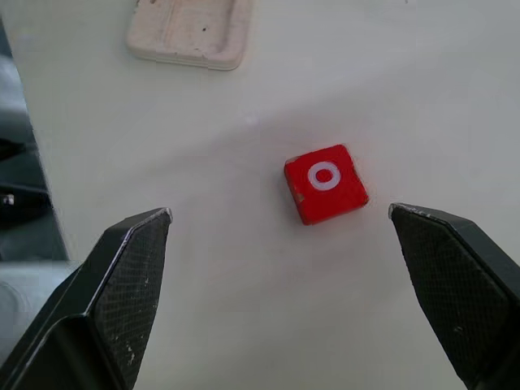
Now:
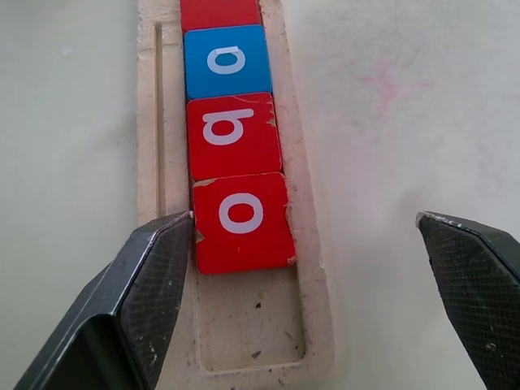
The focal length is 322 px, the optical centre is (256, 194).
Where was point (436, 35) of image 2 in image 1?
out of view
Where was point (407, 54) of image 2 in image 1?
out of view
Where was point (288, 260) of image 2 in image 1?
moved
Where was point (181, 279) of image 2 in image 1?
on the gripper
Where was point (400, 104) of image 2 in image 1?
out of view
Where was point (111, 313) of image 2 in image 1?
on the gripper
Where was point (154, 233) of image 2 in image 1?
on the gripper
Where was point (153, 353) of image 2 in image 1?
on the gripper
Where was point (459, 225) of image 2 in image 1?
on the gripper
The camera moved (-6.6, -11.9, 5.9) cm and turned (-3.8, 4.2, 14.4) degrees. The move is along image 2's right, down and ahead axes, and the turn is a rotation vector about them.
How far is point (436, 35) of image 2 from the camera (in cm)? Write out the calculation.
Match in image 1: out of view, so can't triangulate
Depth ~ 13.8 cm
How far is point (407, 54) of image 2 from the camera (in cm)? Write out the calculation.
Match in image 1: out of view, so can't triangulate
Depth ~ 13.5 cm
